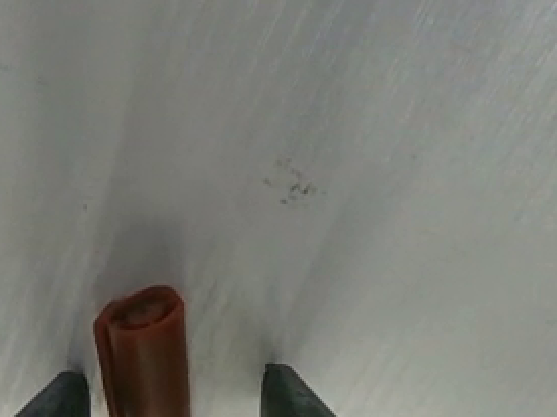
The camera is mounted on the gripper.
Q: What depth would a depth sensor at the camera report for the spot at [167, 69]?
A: about 117 millimeters
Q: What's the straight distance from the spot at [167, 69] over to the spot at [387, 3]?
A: about 30 millimeters
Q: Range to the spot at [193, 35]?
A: about 115 millimeters
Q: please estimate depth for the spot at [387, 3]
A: about 116 millimeters
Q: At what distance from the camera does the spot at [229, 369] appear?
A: about 146 millimeters
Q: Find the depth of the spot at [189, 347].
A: about 142 millimeters
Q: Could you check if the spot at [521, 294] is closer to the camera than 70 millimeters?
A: no
